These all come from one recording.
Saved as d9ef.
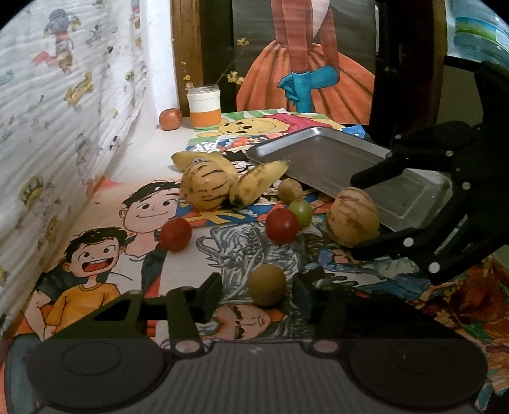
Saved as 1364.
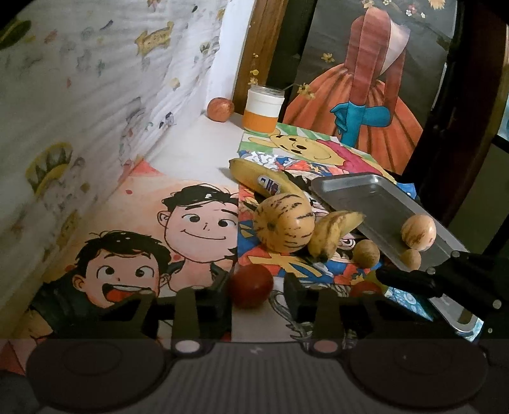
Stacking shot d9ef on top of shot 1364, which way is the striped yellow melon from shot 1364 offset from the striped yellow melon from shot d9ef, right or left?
right
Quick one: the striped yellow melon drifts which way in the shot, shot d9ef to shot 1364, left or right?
right
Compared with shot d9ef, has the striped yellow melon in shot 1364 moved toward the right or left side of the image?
right
